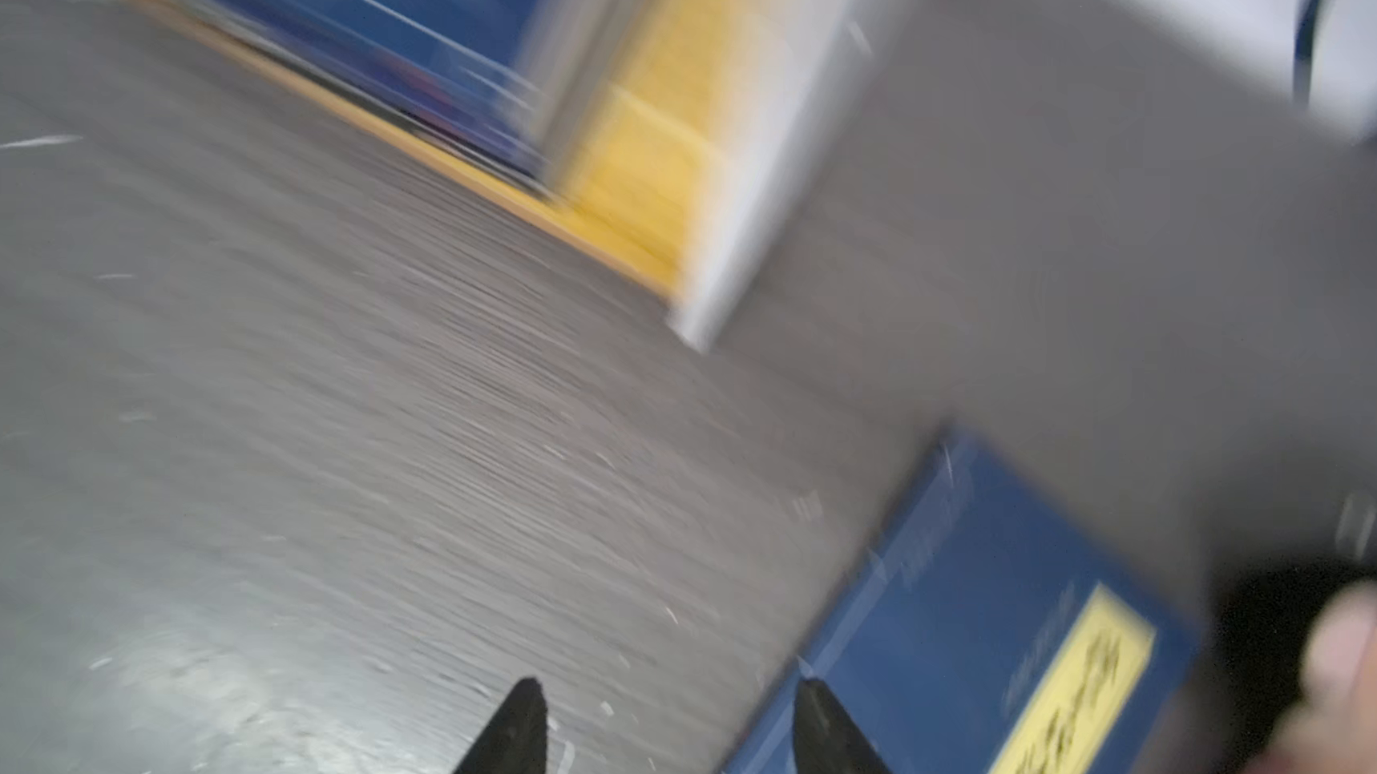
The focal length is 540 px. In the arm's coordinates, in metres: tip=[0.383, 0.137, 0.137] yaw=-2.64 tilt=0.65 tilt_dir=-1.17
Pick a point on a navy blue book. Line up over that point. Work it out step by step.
Navy blue book: pixel (994, 651)
Going straight down, the gripper lands at: (646, 590)
Error right in the image ≈ 0.142 m
Error up in the image ≈ -0.024 m
Image right, in the arm's axes = (cos(yaw), sin(yaw)) = (cos(-2.64), sin(-2.64)) = (-0.877, -0.481)
Image up, in the arm's axes = (-sin(yaw), cos(yaw)) = (0.481, -0.877)
Move = error right × image right + error up × image up = 0.142 × (-0.877, -0.481) + (-0.024) × (0.481, -0.877) = (-0.136, -0.047) m
Goal = tip + move = (0.383, 0.137) + (-0.136, -0.047) = (0.247, 0.090) m
Length of the move = √((-0.136)² + (-0.047)²) = 0.144 m
Lined up before the move (within 0.02 m)? 0.144 ≥ 0.02, so no
